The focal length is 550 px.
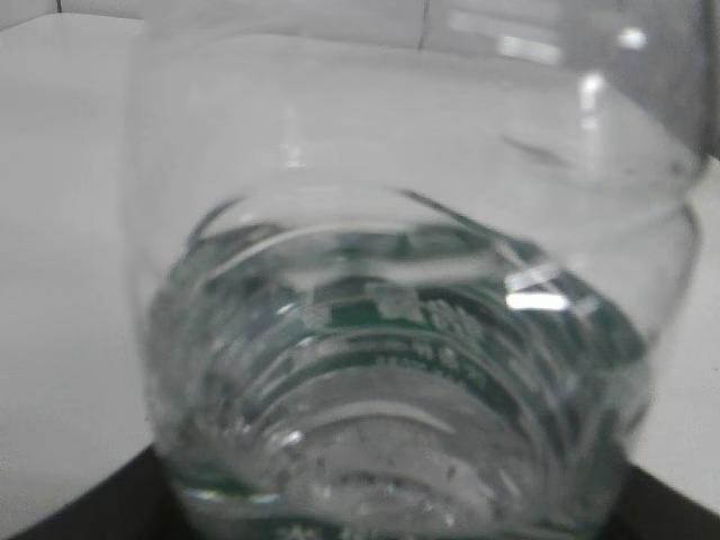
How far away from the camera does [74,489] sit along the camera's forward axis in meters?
0.150

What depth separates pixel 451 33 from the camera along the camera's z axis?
0.648 meters

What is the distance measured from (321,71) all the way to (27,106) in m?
0.243

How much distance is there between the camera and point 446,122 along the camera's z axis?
43.3 cm

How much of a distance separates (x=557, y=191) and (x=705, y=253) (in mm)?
88

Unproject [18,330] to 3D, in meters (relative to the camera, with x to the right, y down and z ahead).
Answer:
(-0.121, 0.028, 0.197)

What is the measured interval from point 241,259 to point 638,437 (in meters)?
0.167

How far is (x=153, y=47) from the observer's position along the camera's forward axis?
0.520 m

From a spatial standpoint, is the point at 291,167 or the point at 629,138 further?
the point at 629,138

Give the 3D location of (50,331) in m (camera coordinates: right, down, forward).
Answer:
(-0.110, 0.029, 0.198)

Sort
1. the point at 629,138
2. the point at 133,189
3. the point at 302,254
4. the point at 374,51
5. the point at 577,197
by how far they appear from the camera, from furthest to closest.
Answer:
the point at 374,51 > the point at 629,138 > the point at 577,197 > the point at 133,189 > the point at 302,254

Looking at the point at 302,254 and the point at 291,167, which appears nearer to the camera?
the point at 302,254

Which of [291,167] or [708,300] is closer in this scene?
[708,300]

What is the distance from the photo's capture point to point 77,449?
16.1 centimetres

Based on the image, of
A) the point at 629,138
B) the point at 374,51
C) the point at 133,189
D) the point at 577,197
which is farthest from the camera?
the point at 374,51

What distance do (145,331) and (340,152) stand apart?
197 millimetres

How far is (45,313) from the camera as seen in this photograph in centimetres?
20.6

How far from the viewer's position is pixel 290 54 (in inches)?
21.80

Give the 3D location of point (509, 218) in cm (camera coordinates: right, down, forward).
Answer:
(8.3, -1.8, 31.0)

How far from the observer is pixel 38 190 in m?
0.278

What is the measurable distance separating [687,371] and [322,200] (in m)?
0.187

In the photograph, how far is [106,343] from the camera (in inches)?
7.72

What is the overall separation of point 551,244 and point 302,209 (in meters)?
0.132
